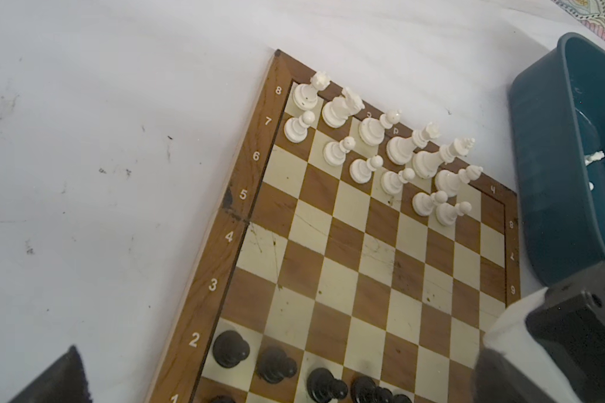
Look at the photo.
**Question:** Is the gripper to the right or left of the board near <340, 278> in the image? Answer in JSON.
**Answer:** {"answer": "left"}

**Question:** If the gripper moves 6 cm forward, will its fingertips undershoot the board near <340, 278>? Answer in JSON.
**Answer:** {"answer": true}

